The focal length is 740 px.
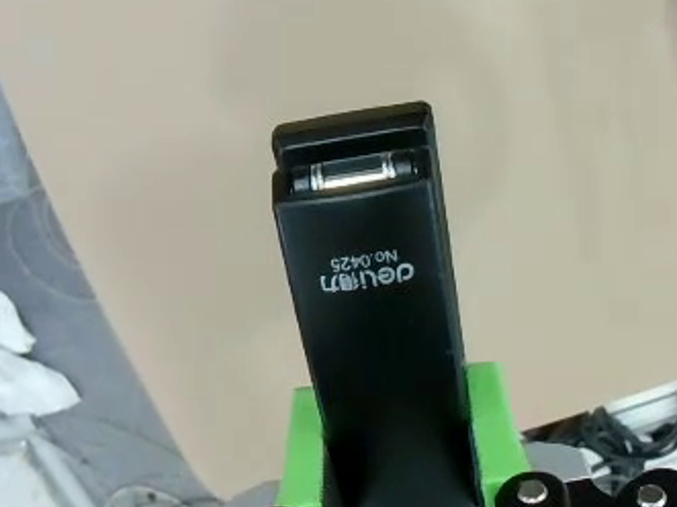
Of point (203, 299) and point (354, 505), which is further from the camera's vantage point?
point (203, 299)

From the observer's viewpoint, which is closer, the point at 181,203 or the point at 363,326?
the point at 363,326

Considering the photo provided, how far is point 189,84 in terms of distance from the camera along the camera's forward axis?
0.435 m

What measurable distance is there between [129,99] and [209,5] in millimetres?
75

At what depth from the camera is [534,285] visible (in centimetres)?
50.8

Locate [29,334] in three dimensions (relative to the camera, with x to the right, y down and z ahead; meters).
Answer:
(-0.686, 0.184, 1.548)

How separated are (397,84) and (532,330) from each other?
0.206 metres

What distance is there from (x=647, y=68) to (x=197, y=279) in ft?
1.085

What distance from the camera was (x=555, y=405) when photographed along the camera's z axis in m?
0.552

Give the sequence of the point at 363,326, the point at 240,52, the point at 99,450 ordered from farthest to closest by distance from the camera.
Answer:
1. the point at 99,450
2. the point at 240,52
3. the point at 363,326

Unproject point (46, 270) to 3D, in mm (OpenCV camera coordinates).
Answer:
(-617, 41, 1486)

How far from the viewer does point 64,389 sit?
5.236 ft

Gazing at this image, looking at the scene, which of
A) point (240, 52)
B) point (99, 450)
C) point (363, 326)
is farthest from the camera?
point (99, 450)

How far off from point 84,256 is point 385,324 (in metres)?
0.382

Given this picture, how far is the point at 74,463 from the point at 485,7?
1628 mm

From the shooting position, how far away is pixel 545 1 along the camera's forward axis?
17.07 inches

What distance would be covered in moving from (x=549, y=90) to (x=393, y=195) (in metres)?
0.370

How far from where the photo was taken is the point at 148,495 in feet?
5.750

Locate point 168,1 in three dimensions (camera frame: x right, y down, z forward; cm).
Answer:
(-10.2, -14.8, 41.4)

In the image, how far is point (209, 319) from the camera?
0.497 m

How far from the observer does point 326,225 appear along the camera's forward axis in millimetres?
123

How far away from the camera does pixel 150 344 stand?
0.499 meters

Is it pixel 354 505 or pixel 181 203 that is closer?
pixel 354 505
